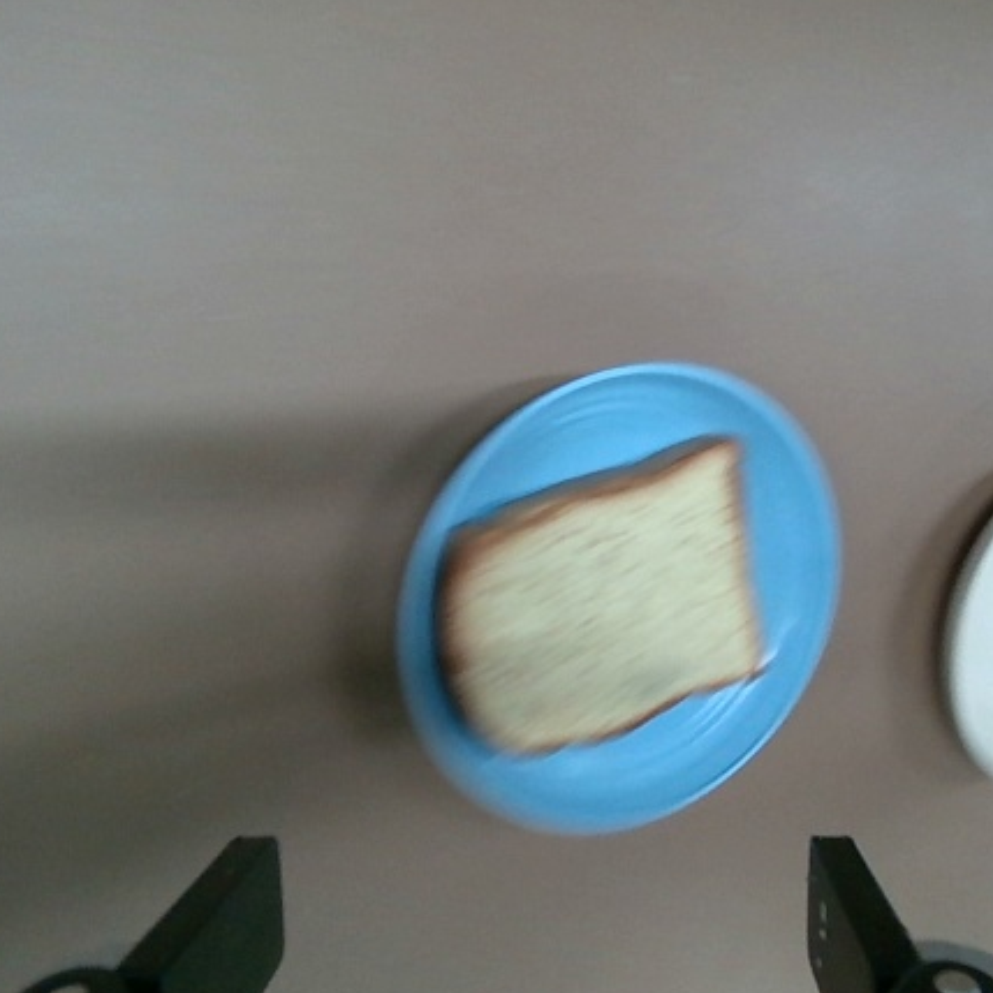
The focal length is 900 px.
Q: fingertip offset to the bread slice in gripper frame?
0.6 cm right, 1.0 cm up, 19.2 cm forward.
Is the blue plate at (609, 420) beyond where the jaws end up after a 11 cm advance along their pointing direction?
Yes.
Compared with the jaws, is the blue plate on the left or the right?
Right.
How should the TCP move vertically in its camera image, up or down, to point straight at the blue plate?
Up.
